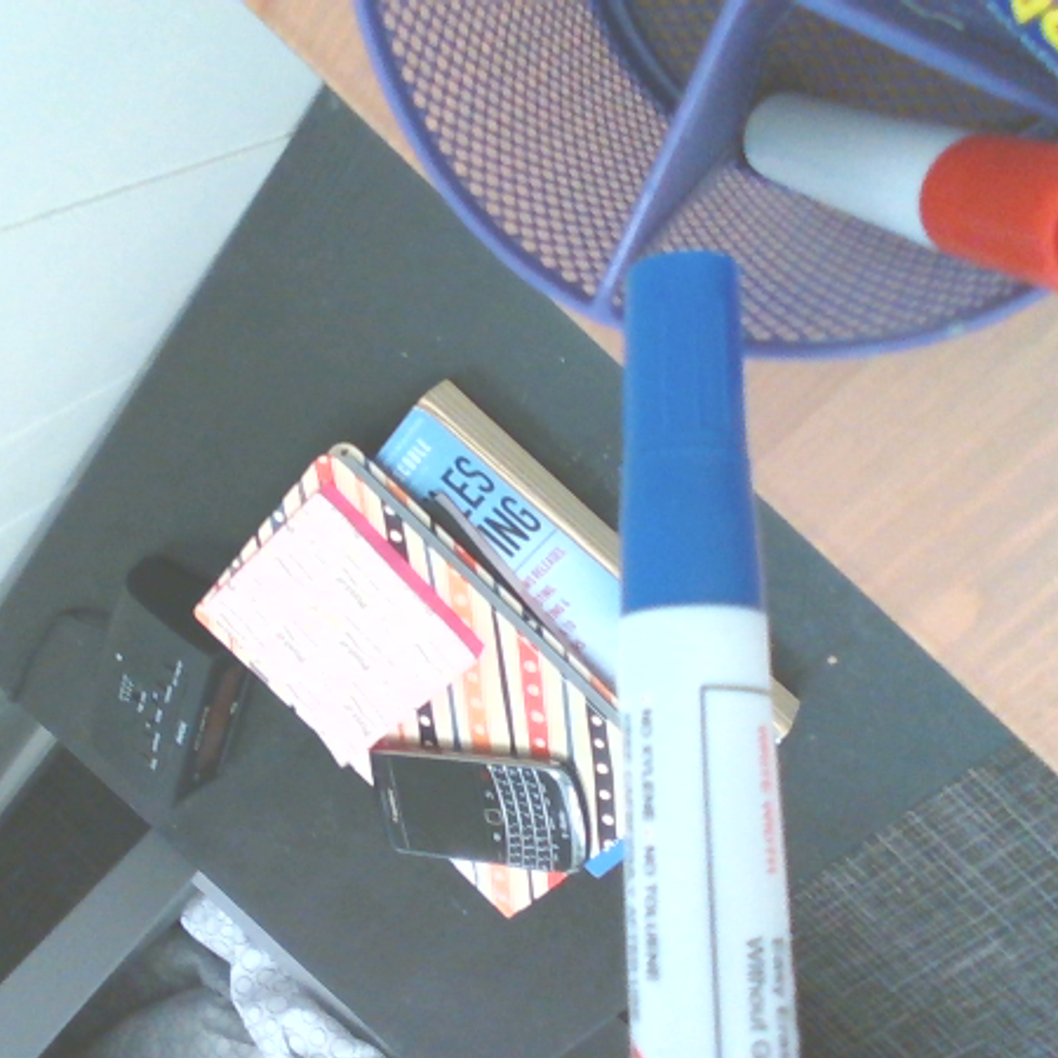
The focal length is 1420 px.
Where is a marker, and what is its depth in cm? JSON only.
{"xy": [1028, 210], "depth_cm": 14.4}
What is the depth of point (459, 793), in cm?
65.7
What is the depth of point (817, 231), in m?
0.217
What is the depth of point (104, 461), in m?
0.744
